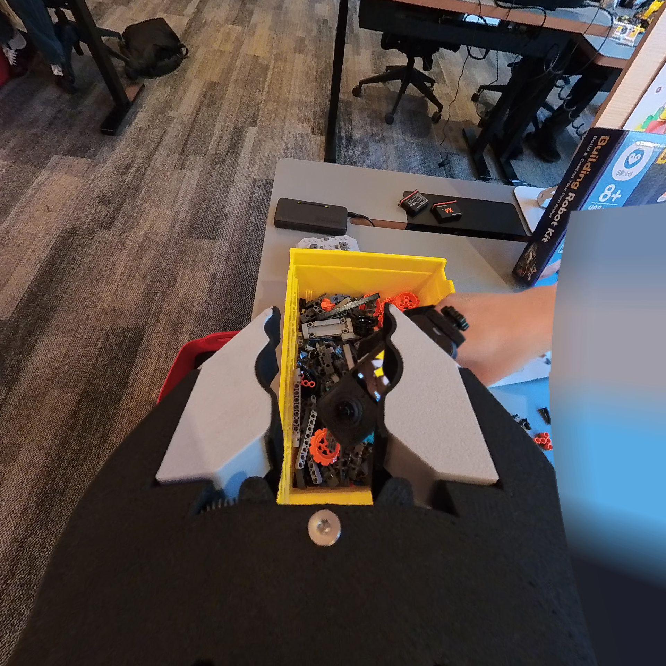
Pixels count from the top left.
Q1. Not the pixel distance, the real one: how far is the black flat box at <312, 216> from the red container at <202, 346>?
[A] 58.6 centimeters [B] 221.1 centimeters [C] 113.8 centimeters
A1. A

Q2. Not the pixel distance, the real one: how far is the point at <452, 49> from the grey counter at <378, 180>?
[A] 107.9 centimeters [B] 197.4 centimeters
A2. B

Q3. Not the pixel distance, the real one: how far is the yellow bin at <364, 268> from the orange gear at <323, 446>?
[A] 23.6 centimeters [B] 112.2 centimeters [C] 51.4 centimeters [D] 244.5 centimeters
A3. A

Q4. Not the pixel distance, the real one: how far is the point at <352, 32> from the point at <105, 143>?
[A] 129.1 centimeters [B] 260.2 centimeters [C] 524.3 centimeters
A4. B

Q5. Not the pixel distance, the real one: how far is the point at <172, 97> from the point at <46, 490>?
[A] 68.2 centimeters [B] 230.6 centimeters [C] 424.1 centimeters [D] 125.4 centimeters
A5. B

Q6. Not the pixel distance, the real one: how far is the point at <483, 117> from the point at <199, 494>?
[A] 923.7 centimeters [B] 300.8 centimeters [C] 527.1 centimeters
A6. B

